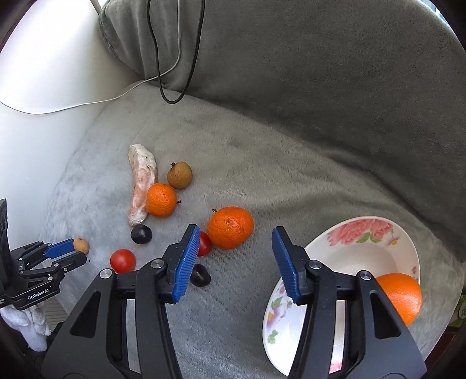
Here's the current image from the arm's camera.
1. Suppose the image were accidentally flipped horizontally. Would the large orange at <230, 225> then show up to the left or right of the cherry tomato at <122, 259>?
left
2. Taking error as where the robot ended minus where it should be, in image x increasing rightward: if it should be at the large orange at <230, 225> but ended at the cherry tomato at <122, 259>, is the error negative or positive?
negative
3. Which of the small brown fruit at <180, 174> or the cherry tomato at <122, 259> survives longer if the picture is cropped upward from its bottom?
the small brown fruit
